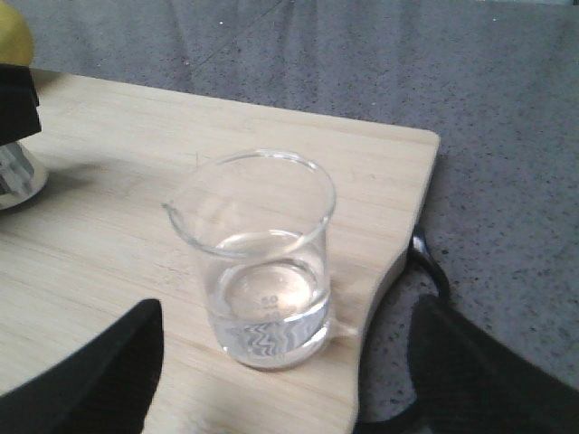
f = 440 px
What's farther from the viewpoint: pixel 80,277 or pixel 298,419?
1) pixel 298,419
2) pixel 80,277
2
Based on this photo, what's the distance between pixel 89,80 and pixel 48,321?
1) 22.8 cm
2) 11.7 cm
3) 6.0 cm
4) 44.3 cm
1
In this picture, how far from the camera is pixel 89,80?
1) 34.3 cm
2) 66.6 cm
1
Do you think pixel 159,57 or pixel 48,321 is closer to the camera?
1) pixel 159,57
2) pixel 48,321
2
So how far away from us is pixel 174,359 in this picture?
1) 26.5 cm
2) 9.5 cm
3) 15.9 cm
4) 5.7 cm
3
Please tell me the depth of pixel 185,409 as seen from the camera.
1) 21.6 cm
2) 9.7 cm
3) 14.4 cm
3
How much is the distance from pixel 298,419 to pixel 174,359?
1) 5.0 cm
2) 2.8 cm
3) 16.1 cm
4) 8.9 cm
1
